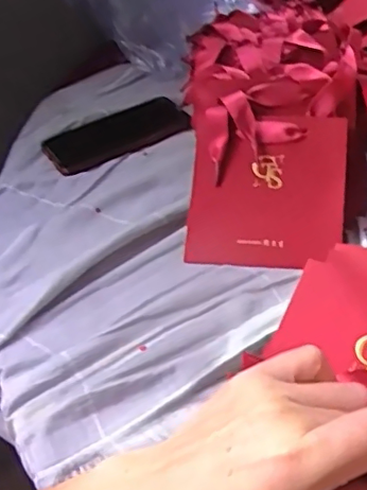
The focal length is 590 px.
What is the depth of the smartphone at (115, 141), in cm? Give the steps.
Opposite edges: (50, 160), (183, 111)
True size across the line of sight ≈ 16.4 cm
Size in the image = sqrt((183 - 50)^2 + (160 - 111)^2) = 142 px
Distance = focal length * true size / size in the image = 590 * 16.4 / 142 = 68.1 cm
